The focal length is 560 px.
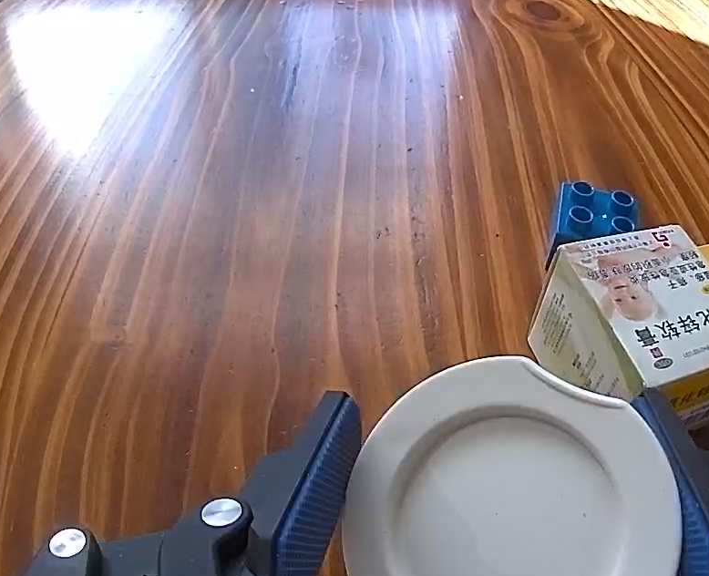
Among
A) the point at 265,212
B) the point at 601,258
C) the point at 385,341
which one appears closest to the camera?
the point at 601,258

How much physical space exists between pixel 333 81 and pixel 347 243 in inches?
4.99

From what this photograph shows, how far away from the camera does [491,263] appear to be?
0.659 feet

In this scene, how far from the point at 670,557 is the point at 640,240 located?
0.099 m

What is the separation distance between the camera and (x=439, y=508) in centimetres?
9.5

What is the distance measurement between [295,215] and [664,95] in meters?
0.243

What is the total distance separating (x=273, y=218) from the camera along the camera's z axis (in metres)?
0.220

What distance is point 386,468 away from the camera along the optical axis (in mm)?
99

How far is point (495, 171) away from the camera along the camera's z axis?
238mm

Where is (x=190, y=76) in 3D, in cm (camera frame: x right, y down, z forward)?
(-10.1, -11.9, 30.3)

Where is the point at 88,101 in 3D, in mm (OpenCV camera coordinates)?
(-161, -103, 291)

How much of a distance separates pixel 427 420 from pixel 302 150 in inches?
6.97

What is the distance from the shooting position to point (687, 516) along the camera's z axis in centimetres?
7.1

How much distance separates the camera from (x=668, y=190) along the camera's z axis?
0.230 meters

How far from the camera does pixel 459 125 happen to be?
0.862 feet

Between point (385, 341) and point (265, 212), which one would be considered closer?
point (385, 341)

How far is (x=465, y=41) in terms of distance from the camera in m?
0.331

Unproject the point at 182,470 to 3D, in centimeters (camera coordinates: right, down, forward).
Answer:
(-5.2, 5.2, 15.1)

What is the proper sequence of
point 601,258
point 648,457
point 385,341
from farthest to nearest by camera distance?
point 385,341
point 601,258
point 648,457

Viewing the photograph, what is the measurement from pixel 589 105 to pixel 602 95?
0.018 meters

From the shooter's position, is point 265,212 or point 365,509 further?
point 265,212

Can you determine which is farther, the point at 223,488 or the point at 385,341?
the point at 385,341

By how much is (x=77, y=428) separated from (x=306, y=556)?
0.113 m
